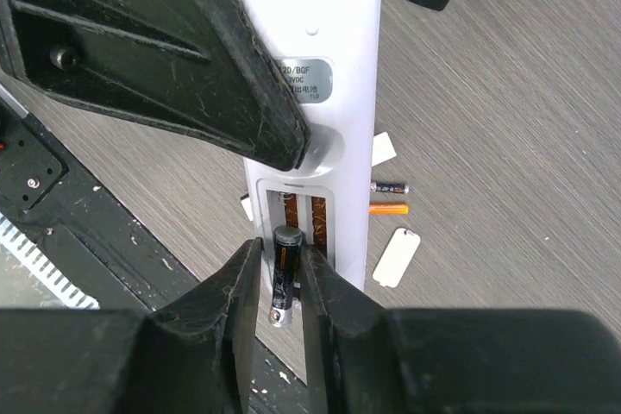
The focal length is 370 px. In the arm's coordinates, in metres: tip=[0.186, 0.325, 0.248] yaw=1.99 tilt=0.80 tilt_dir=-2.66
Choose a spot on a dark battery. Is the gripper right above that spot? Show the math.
Dark battery: at (285, 275)
Where the gripper would land: (279, 250)
Offset right in the picture ≈ 0.003 m
Offset up in the picture ≈ -0.008 m
Picture right, in the arm's axes = (cos(yaw), sin(yaw)) = (cos(1.99), sin(1.99)) = (-0.407, 0.913)
Picture up, in the arm's axes = (-sin(yaw), cos(yaw)) = (-0.913, -0.407)
Move = offset right × picture right + offset up × picture up = 0.003 × (-0.407, 0.913) + (-0.008) × (-0.913, -0.407) = (0.006, 0.006) m
New position = tip + move = (0.186, 0.325) + (0.006, 0.006) = (0.192, 0.331) m
Distance to move = √(0.006² + 0.006²) = 0.008 m
Lined up (within 0.02 m)? 0.008 < 0.02, so yes
